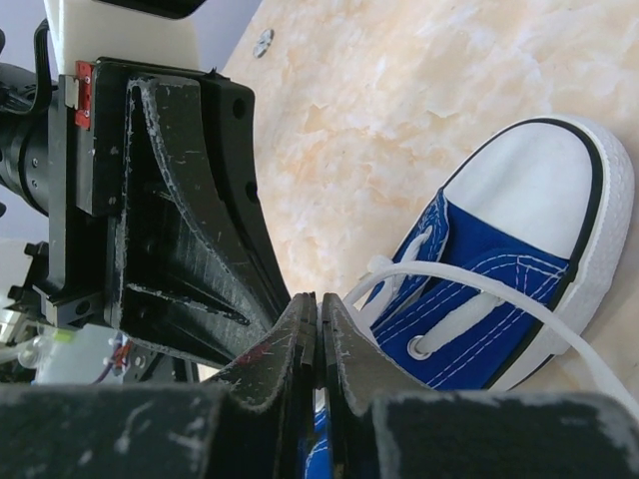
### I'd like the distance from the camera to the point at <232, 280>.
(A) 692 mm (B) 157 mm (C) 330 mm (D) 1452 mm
B

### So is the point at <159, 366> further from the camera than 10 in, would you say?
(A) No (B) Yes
B

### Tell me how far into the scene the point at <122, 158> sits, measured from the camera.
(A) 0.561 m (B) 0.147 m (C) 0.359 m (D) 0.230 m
B

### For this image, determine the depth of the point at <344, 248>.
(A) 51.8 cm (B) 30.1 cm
B

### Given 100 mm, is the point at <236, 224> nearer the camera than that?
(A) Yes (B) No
B

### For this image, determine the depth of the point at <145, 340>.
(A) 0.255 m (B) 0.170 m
B

